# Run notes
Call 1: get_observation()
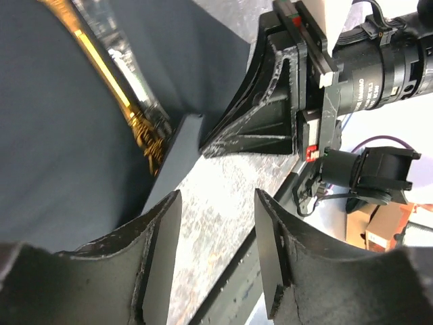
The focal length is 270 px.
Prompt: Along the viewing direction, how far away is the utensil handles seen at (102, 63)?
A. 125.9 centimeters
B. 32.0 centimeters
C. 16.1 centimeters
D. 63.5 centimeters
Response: C

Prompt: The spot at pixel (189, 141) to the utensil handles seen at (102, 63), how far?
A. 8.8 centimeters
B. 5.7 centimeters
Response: A

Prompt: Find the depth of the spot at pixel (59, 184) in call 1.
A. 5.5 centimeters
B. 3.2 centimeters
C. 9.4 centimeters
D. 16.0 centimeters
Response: D

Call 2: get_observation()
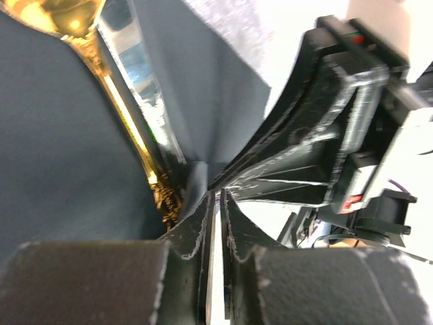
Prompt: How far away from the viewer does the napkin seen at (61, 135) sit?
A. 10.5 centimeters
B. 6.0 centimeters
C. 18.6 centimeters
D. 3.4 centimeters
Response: A

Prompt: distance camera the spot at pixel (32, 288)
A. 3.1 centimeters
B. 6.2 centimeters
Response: A

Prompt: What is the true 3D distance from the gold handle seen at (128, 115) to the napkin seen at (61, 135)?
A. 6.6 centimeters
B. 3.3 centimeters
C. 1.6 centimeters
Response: B

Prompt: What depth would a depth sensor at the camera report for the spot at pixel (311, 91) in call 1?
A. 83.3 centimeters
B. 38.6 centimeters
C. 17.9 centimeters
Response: C

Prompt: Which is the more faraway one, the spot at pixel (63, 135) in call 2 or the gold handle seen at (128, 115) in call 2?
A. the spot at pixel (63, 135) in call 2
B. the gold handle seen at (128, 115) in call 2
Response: B

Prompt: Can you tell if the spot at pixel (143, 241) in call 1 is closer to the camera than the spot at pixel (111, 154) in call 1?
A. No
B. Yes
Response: B

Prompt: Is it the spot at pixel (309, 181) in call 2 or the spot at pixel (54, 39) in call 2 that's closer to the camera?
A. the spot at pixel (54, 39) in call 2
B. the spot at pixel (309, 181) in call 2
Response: A

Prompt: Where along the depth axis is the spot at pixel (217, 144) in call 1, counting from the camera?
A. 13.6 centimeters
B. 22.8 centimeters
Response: B

